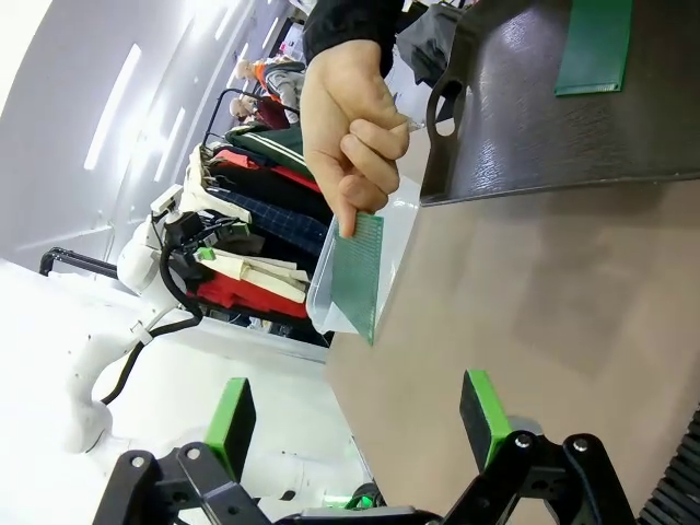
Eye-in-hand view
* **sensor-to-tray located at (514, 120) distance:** 0.35 meters
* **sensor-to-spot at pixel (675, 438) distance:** 0.18 meters
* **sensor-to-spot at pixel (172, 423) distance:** 1.62 meters
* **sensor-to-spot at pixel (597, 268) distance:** 0.30 meters
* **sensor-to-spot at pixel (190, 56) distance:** 4.11 meters
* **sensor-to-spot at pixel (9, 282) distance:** 1.46 meters
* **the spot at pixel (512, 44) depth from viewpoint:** 0.38 meters
